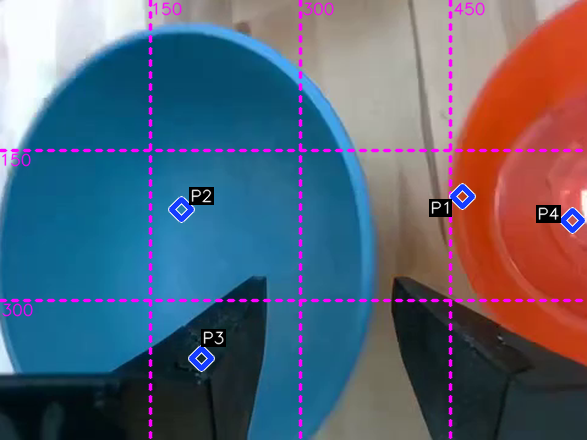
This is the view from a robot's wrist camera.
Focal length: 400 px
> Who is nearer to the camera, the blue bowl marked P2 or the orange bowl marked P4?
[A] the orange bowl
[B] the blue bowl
A
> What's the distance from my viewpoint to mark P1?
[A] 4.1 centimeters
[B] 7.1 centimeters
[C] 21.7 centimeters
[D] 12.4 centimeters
D
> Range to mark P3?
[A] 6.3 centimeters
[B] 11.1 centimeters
A
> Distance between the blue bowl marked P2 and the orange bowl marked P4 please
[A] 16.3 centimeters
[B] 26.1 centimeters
A
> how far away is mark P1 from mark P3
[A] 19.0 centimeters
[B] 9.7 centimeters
B
